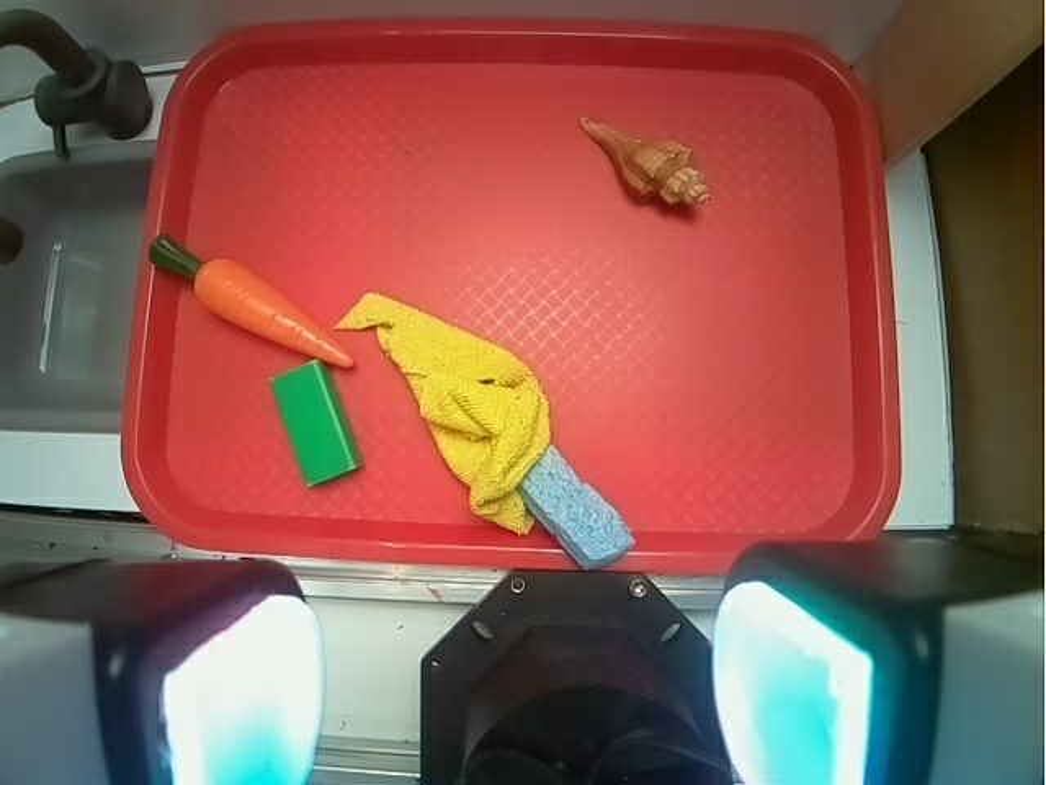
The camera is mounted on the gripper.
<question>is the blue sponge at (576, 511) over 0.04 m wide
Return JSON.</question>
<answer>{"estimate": false}</answer>
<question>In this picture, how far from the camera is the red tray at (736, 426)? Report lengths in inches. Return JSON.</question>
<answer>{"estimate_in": 11.2}</answer>
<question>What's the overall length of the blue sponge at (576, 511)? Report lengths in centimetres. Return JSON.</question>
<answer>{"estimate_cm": 5.7}</answer>
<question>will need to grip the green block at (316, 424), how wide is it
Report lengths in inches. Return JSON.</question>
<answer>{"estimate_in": 1.2}</answer>
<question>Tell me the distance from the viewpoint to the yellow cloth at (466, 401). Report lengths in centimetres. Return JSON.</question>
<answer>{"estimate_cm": 25.3}</answer>
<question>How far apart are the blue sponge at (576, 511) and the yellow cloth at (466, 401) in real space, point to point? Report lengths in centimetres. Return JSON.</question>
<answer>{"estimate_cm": 7.2}</answer>
